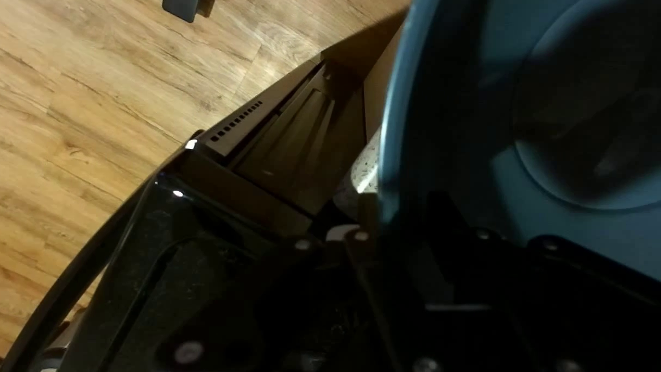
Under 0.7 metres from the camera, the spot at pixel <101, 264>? Yes
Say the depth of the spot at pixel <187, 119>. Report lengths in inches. Approximately 44.4 inches
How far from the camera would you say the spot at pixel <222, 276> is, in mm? Approximately 225 millimetres
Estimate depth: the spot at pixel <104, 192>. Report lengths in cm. Approximately 123.8 centimetres
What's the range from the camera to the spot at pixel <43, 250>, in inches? Approximately 52.5 inches
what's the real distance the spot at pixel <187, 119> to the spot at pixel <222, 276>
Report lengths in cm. Approximately 99.6 centimetres
